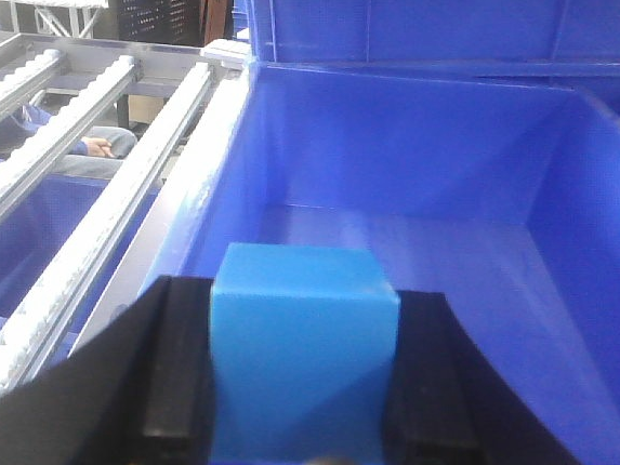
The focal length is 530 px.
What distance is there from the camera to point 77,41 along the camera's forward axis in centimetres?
104.9

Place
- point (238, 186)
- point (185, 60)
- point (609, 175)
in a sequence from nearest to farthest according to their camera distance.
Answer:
point (238, 186) → point (609, 175) → point (185, 60)

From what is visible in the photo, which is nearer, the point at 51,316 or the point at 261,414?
the point at 261,414

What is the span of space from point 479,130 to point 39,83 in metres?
0.820

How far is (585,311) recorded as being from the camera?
0.494 metres

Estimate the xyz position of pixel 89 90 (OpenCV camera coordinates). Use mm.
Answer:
(-383, -247, 905)

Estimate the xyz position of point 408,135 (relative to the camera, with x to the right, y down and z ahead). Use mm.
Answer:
(107, -106, 580)

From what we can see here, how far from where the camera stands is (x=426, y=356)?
0.304 ft

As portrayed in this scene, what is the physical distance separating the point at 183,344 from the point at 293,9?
0.503 metres

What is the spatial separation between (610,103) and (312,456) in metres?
0.591

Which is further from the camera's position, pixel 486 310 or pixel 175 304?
pixel 486 310

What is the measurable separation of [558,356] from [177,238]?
35.6cm

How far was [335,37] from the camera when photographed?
54.8cm

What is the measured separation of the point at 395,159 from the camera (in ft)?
1.954

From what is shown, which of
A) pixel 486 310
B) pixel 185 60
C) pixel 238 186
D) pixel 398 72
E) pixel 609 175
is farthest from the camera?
pixel 185 60

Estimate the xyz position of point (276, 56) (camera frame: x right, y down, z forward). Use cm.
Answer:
(-3.6, -18.8, 56.0)

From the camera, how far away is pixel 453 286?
0.544m

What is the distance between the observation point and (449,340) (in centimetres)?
9.7

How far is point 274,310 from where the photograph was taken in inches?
3.68

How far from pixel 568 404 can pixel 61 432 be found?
458mm

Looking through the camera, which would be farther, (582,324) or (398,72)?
(398,72)

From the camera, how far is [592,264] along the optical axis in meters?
0.491

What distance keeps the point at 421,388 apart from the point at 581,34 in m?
0.568
